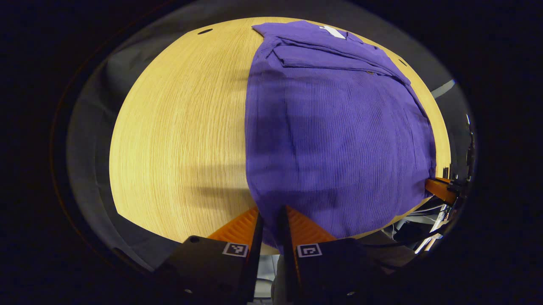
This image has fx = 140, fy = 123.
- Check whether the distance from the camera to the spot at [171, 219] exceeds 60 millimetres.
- yes
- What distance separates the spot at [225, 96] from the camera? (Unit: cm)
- 15.2 centimetres
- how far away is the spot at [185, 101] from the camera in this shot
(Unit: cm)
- 15.0 centimetres
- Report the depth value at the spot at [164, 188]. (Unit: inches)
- 5.4 inches
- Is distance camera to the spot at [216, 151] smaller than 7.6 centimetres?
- no
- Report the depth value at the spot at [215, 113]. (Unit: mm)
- 148 millimetres
